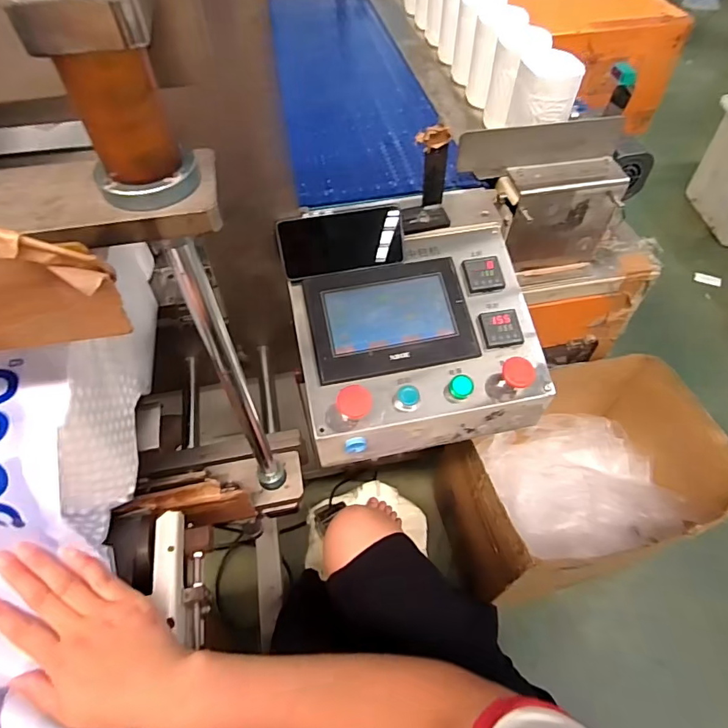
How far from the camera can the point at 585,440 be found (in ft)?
3.860

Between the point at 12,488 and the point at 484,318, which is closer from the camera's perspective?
the point at 12,488

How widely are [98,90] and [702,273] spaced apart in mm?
2254

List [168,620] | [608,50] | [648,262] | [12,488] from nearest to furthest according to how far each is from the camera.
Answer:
[12,488], [168,620], [648,262], [608,50]

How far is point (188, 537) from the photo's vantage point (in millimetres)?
462

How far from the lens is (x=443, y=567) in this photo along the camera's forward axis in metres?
1.244

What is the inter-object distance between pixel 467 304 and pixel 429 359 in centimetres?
9.4

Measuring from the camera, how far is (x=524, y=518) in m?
1.101

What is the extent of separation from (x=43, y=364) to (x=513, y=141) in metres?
0.658

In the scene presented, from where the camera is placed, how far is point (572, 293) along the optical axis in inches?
32.95

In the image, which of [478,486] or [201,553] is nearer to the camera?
[201,553]

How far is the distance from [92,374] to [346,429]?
27.3cm

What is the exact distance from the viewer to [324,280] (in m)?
0.625

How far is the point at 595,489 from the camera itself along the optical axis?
3.651 ft

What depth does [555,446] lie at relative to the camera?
1201 mm

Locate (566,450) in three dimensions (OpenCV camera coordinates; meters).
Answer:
(0.519, 0.221, 1.183)

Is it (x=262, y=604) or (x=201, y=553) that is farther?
(x=262, y=604)

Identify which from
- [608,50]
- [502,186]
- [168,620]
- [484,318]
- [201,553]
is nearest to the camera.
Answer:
[168,620]

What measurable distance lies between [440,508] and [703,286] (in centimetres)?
148.3

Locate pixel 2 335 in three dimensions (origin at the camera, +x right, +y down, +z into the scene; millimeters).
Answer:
(-216, -16, 290)

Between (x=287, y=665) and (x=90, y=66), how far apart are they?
40.4 centimetres

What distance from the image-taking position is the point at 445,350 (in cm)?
60.0

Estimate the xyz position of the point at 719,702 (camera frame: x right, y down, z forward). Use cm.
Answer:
(90.5, 86.1, 114.8)
